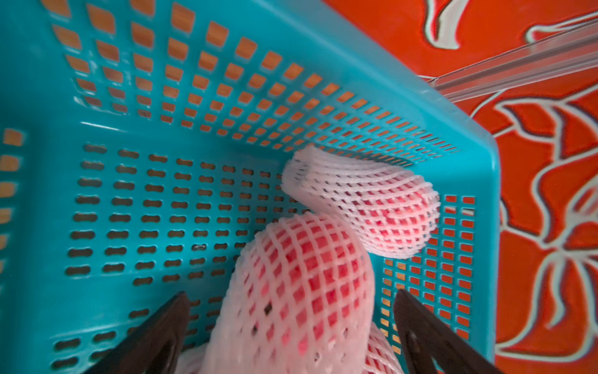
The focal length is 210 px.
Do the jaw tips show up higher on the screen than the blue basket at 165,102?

no

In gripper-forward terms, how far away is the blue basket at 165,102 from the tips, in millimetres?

49

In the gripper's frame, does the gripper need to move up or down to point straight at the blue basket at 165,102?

up

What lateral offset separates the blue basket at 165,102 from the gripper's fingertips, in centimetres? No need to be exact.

7 left

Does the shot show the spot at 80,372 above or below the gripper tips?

below

